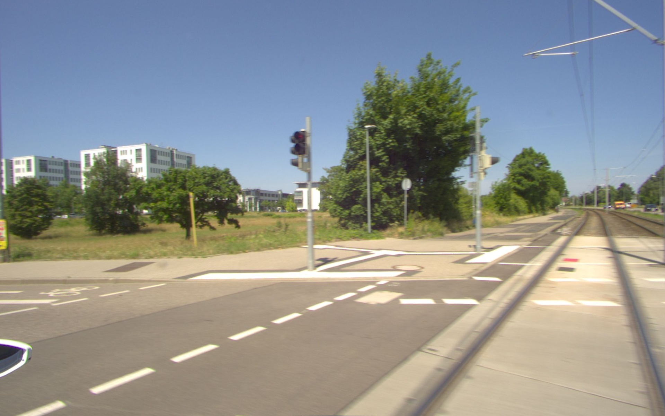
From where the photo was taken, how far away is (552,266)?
8.93 meters

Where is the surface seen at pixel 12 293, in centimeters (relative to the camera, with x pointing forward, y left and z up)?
(663, 625, -149)

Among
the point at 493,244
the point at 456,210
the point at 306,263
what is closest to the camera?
the point at 306,263

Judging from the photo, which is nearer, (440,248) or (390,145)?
(440,248)

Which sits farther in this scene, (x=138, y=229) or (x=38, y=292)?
(x=138, y=229)

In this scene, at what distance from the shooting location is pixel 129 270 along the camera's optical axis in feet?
27.9

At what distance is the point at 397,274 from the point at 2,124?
1240cm

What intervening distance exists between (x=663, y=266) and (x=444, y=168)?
14.3 metres

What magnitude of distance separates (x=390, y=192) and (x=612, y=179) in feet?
180

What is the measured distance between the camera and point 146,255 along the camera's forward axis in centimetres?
1016

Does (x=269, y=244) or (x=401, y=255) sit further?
(x=269, y=244)

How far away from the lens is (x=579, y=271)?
799 cm

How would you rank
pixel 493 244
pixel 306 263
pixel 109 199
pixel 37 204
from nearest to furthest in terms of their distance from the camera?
pixel 306 263
pixel 493 244
pixel 37 204
pixel 109 199

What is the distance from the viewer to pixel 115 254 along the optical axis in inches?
410

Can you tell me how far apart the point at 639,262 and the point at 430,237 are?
9.99 m

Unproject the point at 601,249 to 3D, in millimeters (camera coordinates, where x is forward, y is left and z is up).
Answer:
(12074, -9531, -1195)

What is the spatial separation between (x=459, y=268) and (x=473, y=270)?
0.40m

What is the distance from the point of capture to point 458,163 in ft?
80.0

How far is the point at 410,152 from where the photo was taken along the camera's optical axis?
19.2m

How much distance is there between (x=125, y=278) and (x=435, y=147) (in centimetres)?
1931

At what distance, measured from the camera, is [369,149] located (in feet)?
59.3

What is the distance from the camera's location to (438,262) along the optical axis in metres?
9.23

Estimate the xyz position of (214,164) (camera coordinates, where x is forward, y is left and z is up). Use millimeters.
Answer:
(31679, 10998, 4429)
